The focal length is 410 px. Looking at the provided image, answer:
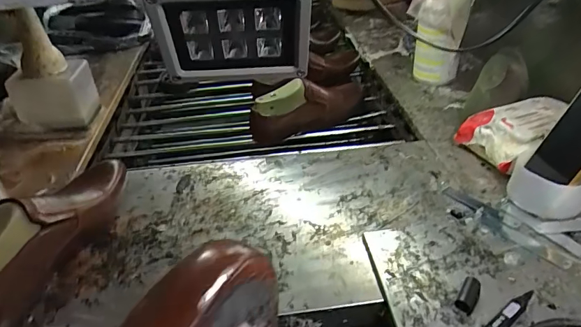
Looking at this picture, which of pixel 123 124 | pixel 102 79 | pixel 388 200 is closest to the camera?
pixel 388 200

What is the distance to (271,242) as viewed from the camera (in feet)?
1.706

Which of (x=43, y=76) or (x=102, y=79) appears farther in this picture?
(x=102, y=79)

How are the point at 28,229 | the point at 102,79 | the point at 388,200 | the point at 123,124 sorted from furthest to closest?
the point at 102,79
the point at 123,124
the point at 388,200
the point at 28,229

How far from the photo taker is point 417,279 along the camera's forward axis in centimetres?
45.6

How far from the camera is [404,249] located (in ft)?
1.615

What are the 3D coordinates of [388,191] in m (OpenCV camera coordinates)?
(0.140, 0.040, 0.588)

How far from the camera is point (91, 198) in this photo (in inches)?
20.99

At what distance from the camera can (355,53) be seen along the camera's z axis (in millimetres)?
1078

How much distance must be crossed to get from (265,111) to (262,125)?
4.9 cm

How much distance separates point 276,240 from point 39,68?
1.760 feet

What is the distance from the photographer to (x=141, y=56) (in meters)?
1.212

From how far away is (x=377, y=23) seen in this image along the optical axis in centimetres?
122.3

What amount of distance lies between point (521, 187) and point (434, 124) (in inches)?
9.05

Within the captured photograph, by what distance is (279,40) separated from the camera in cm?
32.5

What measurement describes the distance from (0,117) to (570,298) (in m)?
0.941

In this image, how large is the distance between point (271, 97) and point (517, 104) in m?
0.428

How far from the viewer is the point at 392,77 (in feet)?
3.004

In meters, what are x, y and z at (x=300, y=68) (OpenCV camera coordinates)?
(0.008, -0.078, 0.341)

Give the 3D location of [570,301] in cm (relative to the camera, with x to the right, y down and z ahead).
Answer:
(28.9, 14.3, 42.6)

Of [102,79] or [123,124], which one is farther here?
[102,79]

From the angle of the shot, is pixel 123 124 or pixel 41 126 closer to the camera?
pixel 41 126

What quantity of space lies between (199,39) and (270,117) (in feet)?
1.540
